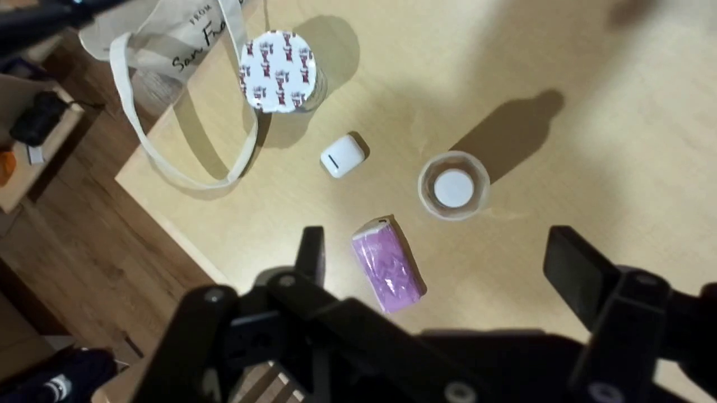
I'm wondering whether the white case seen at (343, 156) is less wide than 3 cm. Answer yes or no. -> No
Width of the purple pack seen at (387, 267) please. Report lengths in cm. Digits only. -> 6.7
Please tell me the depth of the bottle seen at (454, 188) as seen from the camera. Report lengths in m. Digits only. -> 0.332
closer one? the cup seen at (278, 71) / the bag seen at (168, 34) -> cup
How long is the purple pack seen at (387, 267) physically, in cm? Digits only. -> 12.1
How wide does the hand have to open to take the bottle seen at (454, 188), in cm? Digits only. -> 6.5
